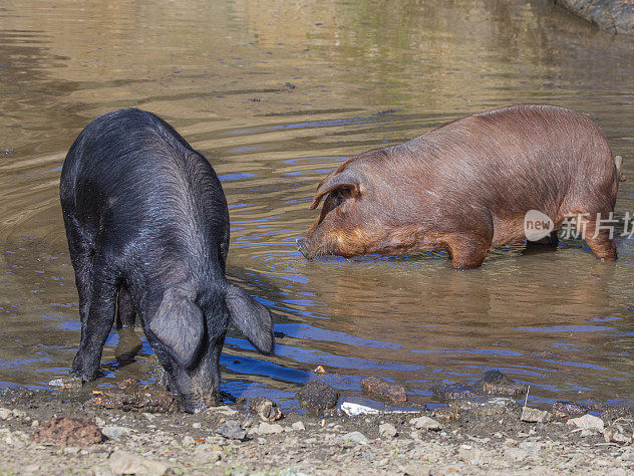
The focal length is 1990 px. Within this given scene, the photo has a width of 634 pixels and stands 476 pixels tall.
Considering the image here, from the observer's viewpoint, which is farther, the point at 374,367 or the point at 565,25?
the point at 565,25

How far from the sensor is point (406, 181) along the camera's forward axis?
53.1 feet

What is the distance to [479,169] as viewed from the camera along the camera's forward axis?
53.3 ft

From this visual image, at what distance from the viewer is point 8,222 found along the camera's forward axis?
57.4 feet

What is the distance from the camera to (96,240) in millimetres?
11809

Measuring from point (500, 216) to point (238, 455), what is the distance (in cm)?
705

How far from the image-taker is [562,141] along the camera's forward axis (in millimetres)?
16640

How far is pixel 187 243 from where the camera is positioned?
10.9 m

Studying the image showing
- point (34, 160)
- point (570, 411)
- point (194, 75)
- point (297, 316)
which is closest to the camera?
point (570, 411)

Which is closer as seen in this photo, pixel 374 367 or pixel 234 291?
pixel 234 291

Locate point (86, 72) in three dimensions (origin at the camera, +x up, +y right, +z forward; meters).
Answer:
(2.41, -3.36, 29.08)

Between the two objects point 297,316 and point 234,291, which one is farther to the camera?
point 297,316

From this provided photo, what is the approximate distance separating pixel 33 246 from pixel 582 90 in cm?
1470

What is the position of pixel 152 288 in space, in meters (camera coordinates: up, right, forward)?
(-0.28, -0.89, 10.84)

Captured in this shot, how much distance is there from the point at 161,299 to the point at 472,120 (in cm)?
664

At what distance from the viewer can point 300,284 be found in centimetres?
1576

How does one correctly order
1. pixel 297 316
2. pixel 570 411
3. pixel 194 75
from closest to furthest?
pixel 570 411 < pixel 297 316 < pixel 194 75

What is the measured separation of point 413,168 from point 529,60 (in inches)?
705

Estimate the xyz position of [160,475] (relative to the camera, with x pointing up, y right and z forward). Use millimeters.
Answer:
(-1091, -722, 9174)

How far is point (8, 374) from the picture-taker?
12.2 metres

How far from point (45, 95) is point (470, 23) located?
15.1m

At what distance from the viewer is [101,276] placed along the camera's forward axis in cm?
1155

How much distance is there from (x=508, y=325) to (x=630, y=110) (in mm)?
13263
